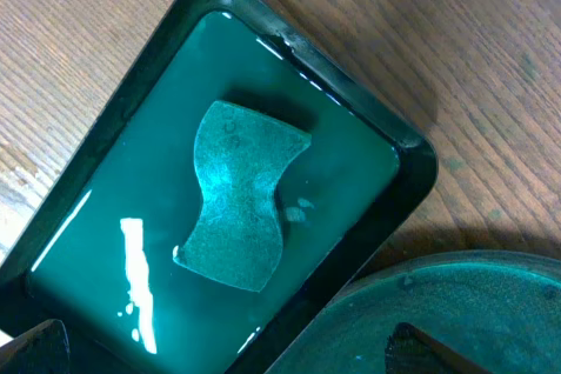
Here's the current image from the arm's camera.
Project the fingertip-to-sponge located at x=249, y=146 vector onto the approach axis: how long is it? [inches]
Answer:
7.1
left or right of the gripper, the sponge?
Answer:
right
